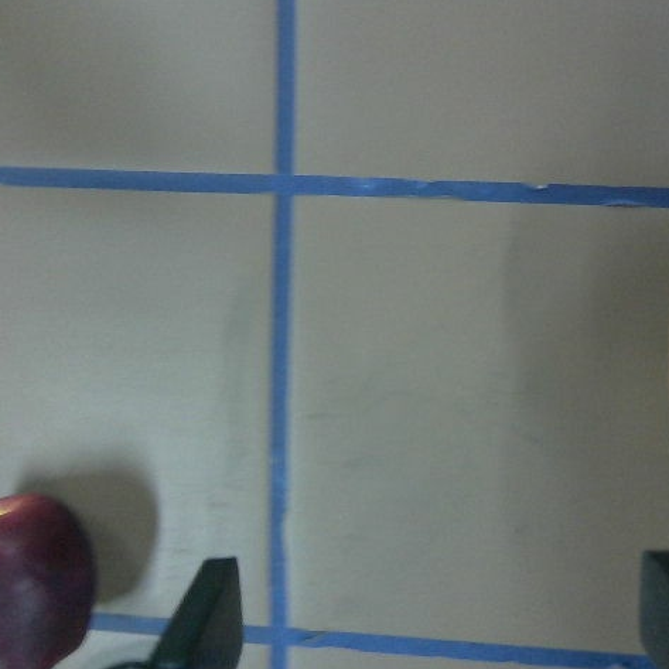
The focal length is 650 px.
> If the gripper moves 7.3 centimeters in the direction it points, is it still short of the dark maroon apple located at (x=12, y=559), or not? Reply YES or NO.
YES
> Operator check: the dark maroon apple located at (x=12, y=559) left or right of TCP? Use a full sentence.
With respect to the fingers, the dark maroon apple located at (x=12, y=559) is located on the left.
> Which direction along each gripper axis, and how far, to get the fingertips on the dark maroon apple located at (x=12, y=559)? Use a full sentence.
The fingertips will meet the dark maroon apple located at (x=12, y=559) after a gripper-frame move of 19.9 centimeters to the left, 6.9 centimeters down and 15.8 centimeters forward.
